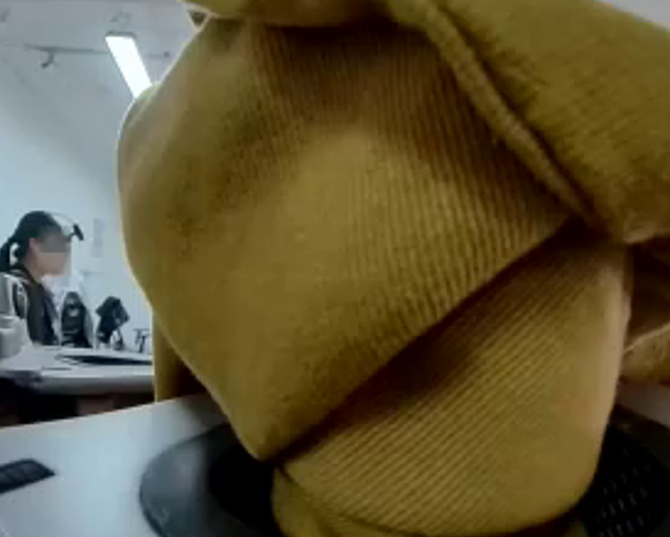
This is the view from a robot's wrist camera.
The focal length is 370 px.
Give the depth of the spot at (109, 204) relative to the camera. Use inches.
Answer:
195.6in
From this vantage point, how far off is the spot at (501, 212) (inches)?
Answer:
1.9in
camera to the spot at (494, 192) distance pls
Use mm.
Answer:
48mm
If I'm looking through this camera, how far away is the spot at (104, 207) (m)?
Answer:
4.955m
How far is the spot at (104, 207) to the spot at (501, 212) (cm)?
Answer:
591.1cm
